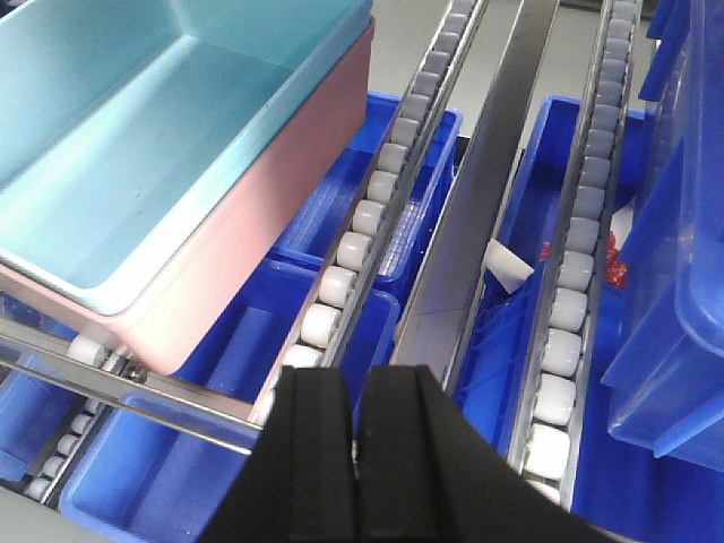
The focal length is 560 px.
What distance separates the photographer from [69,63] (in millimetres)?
443

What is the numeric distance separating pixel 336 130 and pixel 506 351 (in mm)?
387

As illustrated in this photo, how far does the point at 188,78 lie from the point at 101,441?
488 millimetres

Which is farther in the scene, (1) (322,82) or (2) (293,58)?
(2) (293,58)

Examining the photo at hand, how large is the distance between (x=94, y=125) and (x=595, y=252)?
0.418 meters

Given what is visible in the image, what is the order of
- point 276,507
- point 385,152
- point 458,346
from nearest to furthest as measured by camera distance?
point 276,507 < point 458,346 < point 385,152

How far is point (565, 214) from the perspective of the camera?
1.516ft

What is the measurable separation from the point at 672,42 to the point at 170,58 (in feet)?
1.434

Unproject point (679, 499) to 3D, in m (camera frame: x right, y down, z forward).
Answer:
(0.406, 0.316, 0.718)

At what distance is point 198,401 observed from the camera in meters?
0.382

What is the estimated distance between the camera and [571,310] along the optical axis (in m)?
0.409

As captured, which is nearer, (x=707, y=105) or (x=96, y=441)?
(x=707, y=105)

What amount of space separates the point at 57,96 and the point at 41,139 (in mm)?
36

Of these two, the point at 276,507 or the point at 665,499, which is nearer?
the point at 276,507

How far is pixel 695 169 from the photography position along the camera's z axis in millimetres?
255

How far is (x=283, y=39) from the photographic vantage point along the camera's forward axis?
0.504m

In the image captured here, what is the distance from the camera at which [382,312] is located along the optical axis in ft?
2.757

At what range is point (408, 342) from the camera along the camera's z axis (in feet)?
1.225

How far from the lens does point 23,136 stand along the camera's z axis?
42.6 centimetres

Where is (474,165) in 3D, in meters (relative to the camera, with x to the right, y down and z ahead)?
(0.095, -0.073, 0.470)

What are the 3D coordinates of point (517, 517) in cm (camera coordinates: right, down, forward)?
(1.9, 3.2, 6.8)

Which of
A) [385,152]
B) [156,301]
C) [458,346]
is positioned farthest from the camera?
[385,152]

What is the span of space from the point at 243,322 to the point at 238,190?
618 mm
